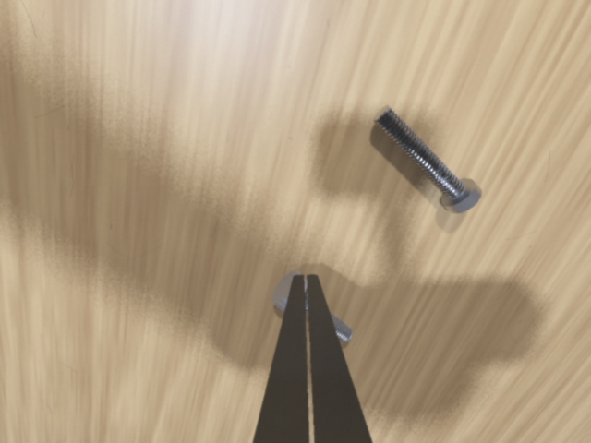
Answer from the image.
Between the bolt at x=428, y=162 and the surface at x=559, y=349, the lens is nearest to the bolt at x=428, y=162.
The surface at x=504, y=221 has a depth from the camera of 153 mm.
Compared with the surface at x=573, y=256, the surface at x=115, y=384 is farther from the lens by 36 mm.
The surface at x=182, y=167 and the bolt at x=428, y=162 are 103 mm apart.
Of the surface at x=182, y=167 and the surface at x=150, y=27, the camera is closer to the surface at x=150, y=27.
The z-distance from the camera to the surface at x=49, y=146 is 139 mm.
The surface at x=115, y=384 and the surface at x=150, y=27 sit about 192 mm from each other.
